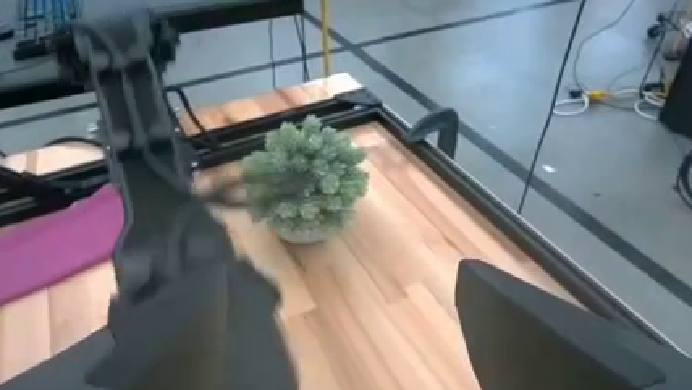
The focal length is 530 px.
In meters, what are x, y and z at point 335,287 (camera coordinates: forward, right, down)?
(0.591, -0.013, 0.103)

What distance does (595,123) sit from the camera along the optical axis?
7.997ft

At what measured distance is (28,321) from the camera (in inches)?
21.45

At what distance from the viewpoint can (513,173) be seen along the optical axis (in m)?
2.127

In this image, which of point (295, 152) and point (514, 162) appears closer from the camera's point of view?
point (295, 152)

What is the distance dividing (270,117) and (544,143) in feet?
5.781

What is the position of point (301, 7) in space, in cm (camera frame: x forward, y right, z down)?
(101.0, -8.9, -36.6)

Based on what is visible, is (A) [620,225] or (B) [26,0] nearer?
(B) [26,0]

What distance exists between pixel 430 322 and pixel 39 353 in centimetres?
40.6

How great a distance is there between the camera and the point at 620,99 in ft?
8.495

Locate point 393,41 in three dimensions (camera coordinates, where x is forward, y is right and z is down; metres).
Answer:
(3.162, 0.279, -0.924)

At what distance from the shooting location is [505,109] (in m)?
2.518

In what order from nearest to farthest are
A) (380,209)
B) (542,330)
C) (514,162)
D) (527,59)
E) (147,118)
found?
(542,330), (147,118), (380,209), (514,162), (527,59)

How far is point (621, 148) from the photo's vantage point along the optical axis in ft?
7.506

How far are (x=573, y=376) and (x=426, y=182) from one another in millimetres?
676

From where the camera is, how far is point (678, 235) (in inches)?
73.99

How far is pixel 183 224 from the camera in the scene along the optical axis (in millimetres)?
282

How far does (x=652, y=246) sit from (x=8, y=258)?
1.892m

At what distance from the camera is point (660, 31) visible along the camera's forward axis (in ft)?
9.997

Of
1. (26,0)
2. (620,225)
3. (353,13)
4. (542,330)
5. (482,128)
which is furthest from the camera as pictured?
(353,13)

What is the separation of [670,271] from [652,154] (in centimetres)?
68.5

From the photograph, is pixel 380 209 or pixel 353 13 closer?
pixel 380 209

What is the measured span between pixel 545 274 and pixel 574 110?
7.045 ft
